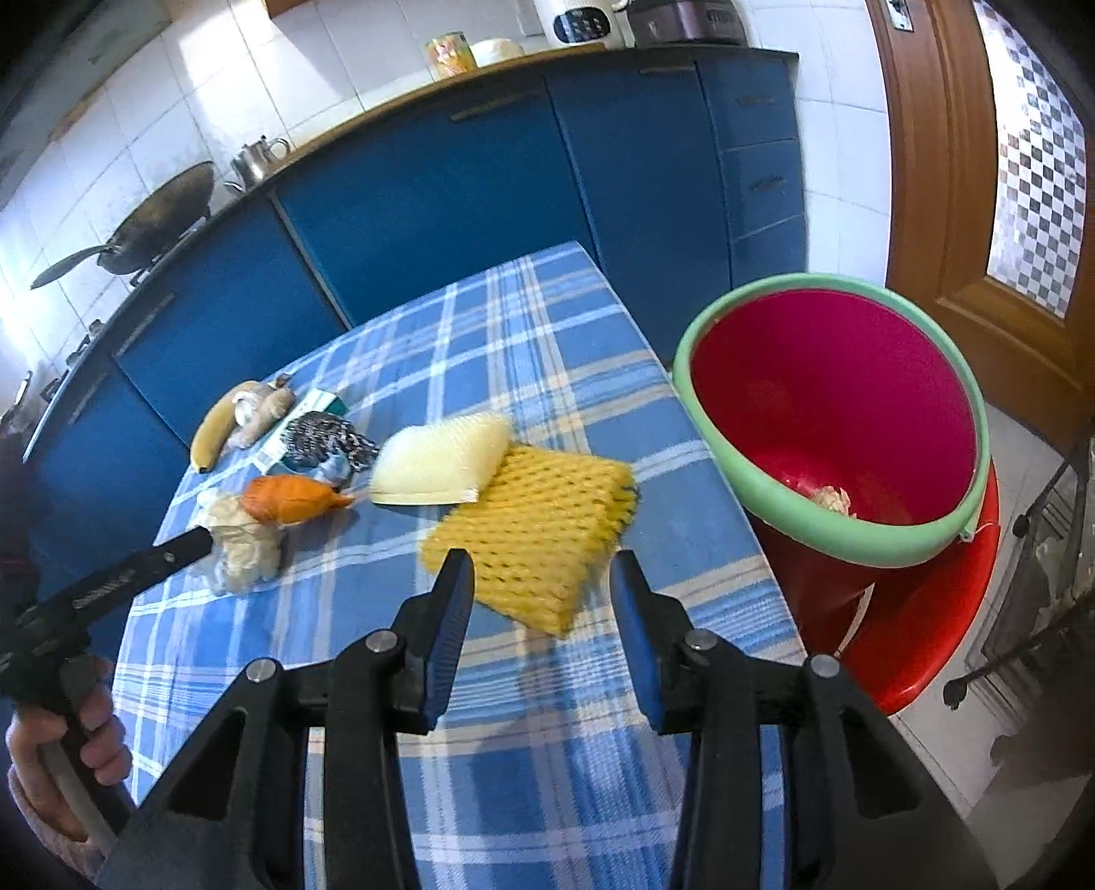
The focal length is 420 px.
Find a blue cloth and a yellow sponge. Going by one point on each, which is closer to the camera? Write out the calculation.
Blue cloth: pixel (541, 780), depth ≈ 11.8 cm
Yellow sponge: pixel (549, 517), depth ≈ 17.1 cm
Compare the depths: 11.8 < 17.1
Closer to the camera: blue cloth
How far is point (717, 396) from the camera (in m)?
0.324
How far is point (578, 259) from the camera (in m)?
0.389
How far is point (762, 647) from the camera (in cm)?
12.7
